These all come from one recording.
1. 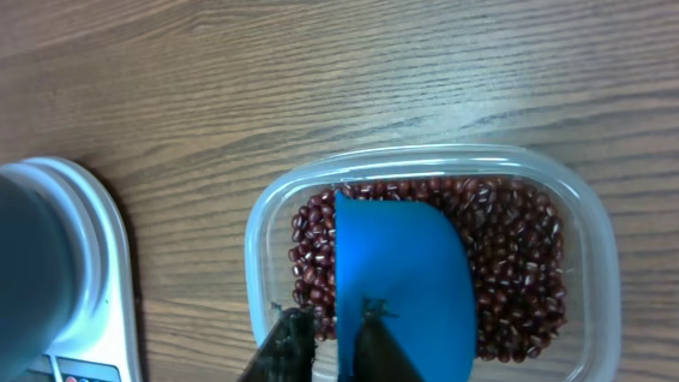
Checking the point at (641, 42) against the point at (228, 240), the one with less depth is the point at (641, 42).
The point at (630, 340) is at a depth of 21 centimetres.
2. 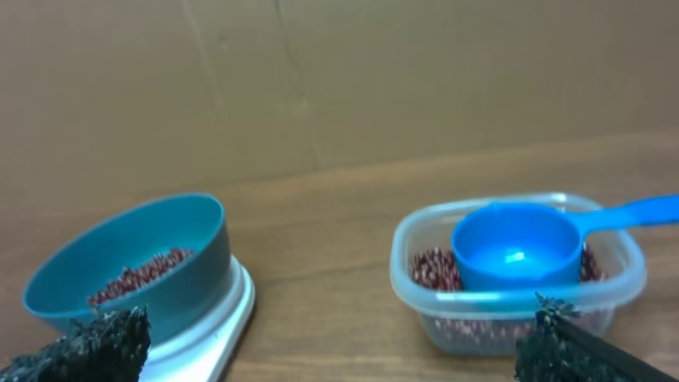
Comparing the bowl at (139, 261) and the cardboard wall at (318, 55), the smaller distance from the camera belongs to the bowl.
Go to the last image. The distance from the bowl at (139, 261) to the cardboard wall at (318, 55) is 37 centimetres.
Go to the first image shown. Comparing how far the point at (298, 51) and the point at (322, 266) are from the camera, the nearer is the point at (322, 266).
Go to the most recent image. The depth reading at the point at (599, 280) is 27 centimetres.
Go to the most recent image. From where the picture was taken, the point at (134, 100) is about 66 centimetres away.
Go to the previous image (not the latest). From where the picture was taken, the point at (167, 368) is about 31 centimetres away.
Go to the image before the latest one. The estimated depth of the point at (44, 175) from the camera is 28 centimetres.
